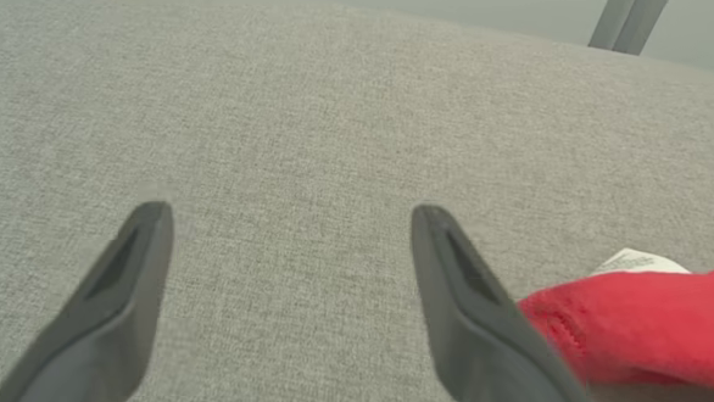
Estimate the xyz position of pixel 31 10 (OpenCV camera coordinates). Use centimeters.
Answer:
(-21.0, -12.4, 35.6)

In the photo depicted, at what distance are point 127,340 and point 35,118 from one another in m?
0.231

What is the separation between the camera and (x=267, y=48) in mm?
352

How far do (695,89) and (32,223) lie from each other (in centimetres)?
40.9

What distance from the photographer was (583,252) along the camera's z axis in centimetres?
25.7

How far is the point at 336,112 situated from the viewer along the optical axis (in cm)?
30.5

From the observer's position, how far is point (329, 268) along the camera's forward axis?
0.225 metres

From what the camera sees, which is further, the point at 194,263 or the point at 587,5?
the point at 587,5

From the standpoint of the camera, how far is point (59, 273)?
7.92 inches

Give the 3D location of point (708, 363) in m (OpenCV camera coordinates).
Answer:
(0.100, 0.046, 0.182)

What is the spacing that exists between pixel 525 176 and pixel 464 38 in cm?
16.9

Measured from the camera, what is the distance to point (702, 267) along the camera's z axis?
0.861 ft

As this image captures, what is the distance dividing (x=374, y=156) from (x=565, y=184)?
0.294 feet

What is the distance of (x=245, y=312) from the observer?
0.671ft

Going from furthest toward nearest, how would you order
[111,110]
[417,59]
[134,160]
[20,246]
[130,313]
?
1. [417,59]
2. [111,110]
3. [134,160]
4. [20,246]
5. [130,313]

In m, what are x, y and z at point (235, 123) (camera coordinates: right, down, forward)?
(-0.059, -0.038, 0.284)

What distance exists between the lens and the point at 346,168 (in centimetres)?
27.1

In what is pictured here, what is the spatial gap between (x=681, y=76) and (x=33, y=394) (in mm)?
472

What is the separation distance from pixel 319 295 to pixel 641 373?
0.347 ft

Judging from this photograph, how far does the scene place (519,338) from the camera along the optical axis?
82mm

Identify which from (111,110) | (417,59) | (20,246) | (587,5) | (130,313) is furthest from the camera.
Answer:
(587,5)

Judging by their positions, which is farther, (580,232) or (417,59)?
(417,59)

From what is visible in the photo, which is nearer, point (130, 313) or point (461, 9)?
point (130, 313)
